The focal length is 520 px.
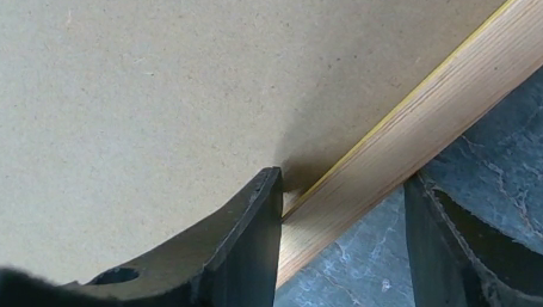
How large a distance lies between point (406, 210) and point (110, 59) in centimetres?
10.0

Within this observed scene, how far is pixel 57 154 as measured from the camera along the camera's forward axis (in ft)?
0.63

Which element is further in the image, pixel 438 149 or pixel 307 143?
pixel 307 143

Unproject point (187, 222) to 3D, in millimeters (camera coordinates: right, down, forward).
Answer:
(-27, 23, 182)

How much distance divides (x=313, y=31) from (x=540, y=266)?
0.267ft

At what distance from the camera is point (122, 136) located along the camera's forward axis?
0.18 meters

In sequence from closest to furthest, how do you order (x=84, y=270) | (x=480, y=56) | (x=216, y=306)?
(x=216, y=306), (x=480, y=56), (x=84, y=270)

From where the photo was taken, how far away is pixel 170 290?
2.57 inches

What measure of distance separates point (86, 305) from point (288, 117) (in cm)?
10.6

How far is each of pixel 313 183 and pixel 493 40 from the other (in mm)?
67

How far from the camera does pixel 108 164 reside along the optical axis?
0.609 ft

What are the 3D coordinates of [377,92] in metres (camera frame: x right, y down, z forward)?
(0.028, -0.016, 0.131)

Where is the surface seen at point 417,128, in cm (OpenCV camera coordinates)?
(3.7, -0.6, 12.6)

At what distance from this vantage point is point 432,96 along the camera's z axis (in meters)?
0.12

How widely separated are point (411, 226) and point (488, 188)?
2.9 cm

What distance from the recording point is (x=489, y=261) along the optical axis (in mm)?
77

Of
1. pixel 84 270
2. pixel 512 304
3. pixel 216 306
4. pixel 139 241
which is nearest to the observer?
pixel 512 304

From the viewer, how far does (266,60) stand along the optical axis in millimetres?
142

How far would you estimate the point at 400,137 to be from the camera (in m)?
0.13

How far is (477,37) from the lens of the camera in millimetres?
112

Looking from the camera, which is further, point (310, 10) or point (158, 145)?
point (158, 145)

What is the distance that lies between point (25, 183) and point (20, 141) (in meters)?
0.02

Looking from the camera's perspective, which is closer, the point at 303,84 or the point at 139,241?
the point at 303,84
